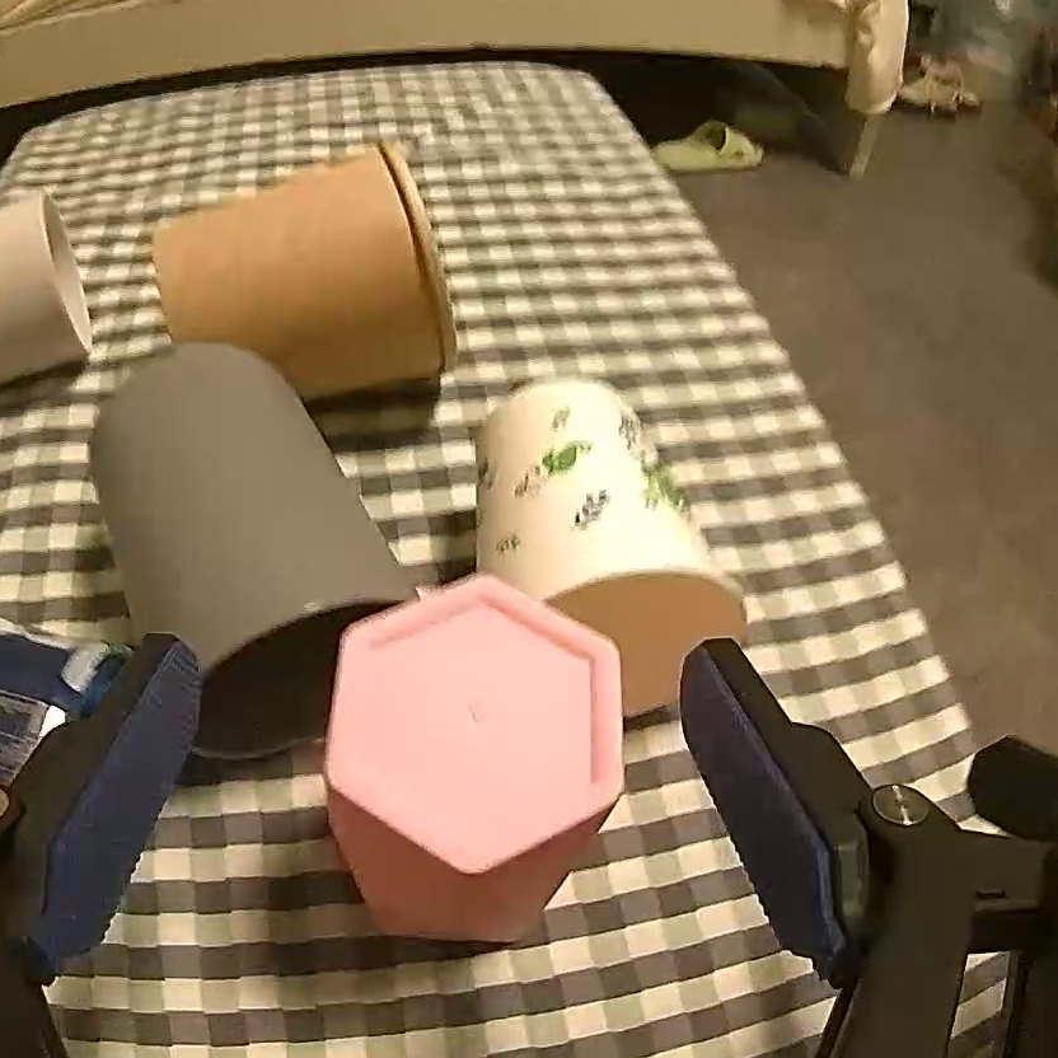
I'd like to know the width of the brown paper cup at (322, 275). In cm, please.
Just about 8.5 cm.
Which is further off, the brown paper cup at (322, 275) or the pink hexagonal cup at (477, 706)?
The farther one is the brown paper cup.
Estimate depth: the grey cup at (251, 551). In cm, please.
I'd estimate 17.0 cm.
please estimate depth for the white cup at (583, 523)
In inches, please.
Looks like 7.1 in.
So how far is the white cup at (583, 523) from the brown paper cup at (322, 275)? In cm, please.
11.1 cm or so.
